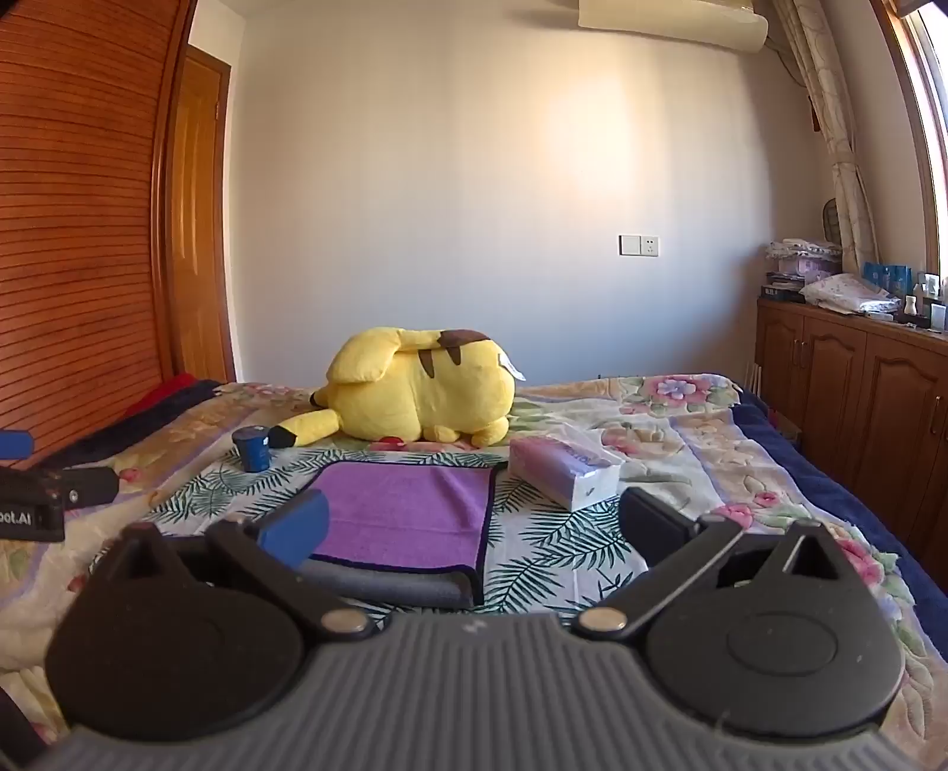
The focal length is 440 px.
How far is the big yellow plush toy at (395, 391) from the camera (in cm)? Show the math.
Physical size ≈ 21.2 cm
Endpoints: (395, 328), (395, 436)
Size in pixels = 436 - 328 = 108 px
Distance from the camera = focal length * physical size / size in pixels = 440 * 21.2 / 108 = 86.4 cm
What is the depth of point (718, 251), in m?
1.594
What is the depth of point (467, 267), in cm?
175.0
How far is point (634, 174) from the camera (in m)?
1.570
